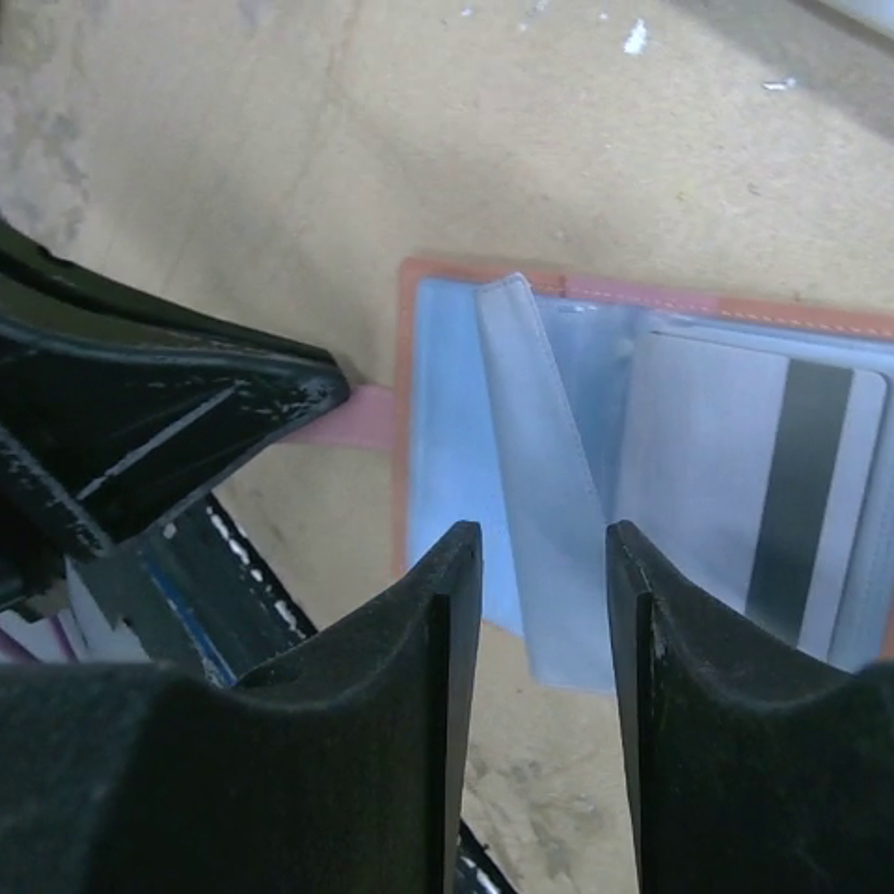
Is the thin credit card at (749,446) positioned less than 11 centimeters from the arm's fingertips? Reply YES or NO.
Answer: YES
